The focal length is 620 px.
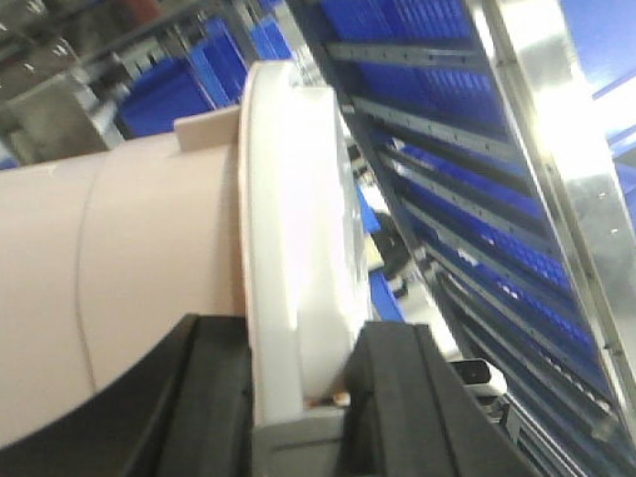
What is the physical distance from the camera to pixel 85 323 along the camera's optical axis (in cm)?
12.6

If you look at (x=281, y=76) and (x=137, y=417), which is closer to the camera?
(x=137, y=417)

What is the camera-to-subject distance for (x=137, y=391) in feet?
0.28

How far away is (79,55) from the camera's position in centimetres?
65.0

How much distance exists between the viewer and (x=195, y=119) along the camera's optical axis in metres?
0.13

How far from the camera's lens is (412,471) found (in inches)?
3.03

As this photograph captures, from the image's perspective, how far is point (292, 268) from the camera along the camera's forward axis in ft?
0.35

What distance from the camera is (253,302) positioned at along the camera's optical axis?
0.10 metres

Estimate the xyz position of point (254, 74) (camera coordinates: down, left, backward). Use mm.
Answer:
(-35, 13, -130)

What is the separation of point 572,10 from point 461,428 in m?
0.89

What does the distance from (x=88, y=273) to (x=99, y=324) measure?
0.036 feet

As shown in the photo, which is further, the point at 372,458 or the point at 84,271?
the point at 84,271

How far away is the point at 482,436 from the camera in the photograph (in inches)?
3.33

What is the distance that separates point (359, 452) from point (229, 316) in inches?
1.36

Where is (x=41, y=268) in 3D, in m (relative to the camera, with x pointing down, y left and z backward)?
(0.006, 0.057, -0.126)

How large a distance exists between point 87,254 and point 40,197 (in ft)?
0.07

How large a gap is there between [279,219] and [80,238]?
4.7 centimetres

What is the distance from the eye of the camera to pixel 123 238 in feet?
0.41

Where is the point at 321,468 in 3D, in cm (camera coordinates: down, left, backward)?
(3.7, 0.0, -10.1)

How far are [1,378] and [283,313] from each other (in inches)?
2.54
